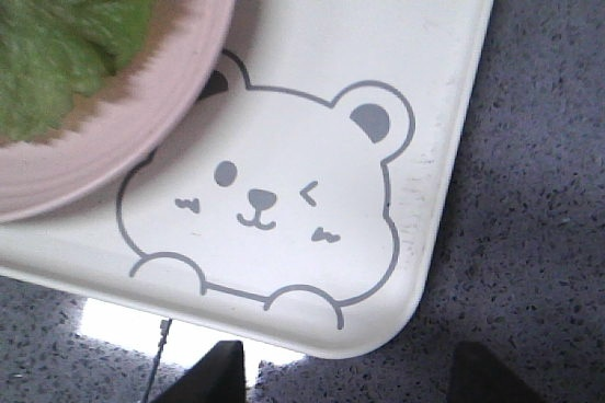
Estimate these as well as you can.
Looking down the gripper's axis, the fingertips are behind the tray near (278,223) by 10.1cm.
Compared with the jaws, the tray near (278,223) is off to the left.
